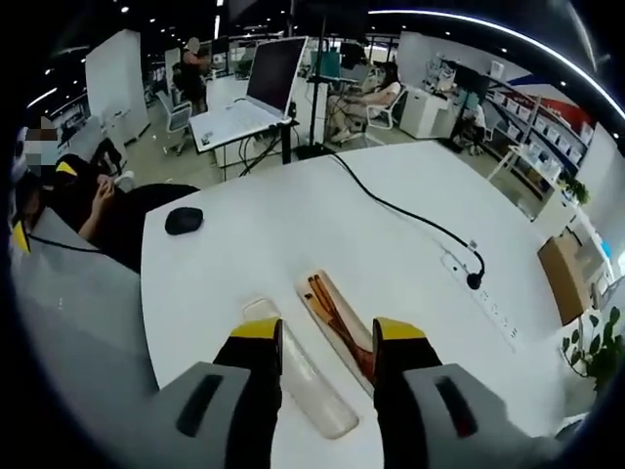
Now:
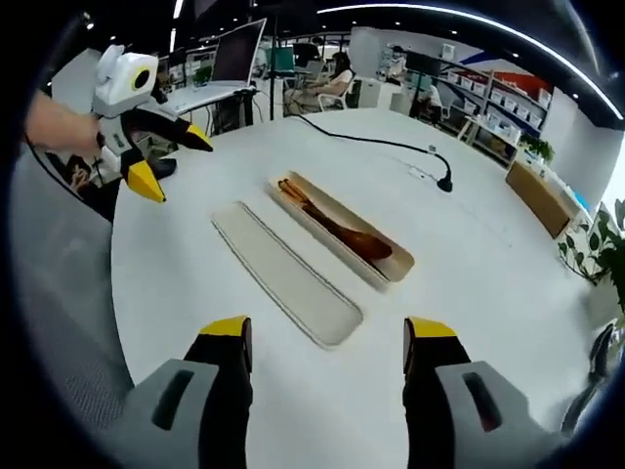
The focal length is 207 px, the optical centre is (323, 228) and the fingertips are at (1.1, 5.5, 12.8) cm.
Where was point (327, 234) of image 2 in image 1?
[348, 355]
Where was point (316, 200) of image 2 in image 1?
[342, 311]
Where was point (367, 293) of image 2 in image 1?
[366, 405]
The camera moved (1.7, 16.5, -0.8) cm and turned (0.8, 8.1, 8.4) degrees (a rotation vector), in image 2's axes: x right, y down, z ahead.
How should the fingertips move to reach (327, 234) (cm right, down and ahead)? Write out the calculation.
In image 1: (348, 355)
Lens distortion: too large to triangulate
Depth ≈ 24.5 cm
Right of the camera = (x − centre x) × depth / focal length = (327 − 323) × 24.5 / 207 = 0.5 cm
Down from the camera = (y − centre y) × depth / focal length = (234 − 228) × 24.5 / 207 = 0.7 cm
Offset = (right, down, depth) − fingertips = (0.5, 0.7, 24.5) − (1.1, 5.5, 12.8) = (-0.6, -4.8, 11.7) cm
If I closed now, would that point be between the fingertips? no
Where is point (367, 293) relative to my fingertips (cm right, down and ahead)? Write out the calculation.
In image 1: (366, 405)
Lens distortion: too large to triangulate
Depth ≈ 21.2 cm
Right of the camera ≈ 4.8 cm
Down from the camera ≈ 7.0 cm
Offset = (right, down, depth) − fingertips = (4.8, 7.0, 21.2) − (1.1, 5.5, 12.8) = (3.7, 1.5, 8.4) cm
If I closed now, would that point be between the fingertips? no
